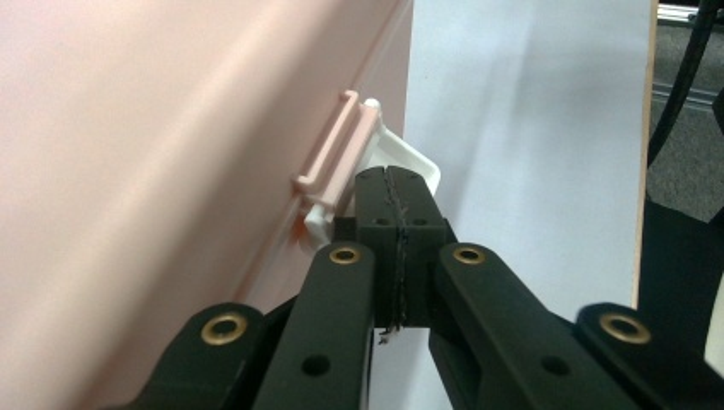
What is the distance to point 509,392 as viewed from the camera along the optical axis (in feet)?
0.165

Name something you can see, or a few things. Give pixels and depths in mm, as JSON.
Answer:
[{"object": "pink clasp", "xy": [337, 146], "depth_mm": 90}, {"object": "white latch", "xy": [419, 161], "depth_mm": 109}]

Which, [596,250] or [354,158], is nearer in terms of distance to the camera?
[354,158]

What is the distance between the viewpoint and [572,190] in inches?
9.08

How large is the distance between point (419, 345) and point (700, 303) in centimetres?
25.1

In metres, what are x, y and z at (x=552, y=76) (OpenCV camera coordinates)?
(0.145, -0.099, 0.281)

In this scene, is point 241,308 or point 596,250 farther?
point 596,250

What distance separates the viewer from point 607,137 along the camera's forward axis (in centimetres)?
24.9

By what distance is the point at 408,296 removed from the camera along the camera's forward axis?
0.085m

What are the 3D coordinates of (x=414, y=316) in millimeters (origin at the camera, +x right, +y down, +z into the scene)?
(12, 26, 86)

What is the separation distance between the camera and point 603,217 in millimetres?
220

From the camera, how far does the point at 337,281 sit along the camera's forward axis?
0.225 feet

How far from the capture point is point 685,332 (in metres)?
0.275

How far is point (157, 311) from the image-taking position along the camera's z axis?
60 mm

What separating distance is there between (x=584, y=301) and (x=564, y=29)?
0.232 meters

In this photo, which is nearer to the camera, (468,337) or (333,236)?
(468,337)

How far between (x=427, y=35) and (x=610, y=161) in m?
0.174

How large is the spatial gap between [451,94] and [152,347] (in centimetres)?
26.2
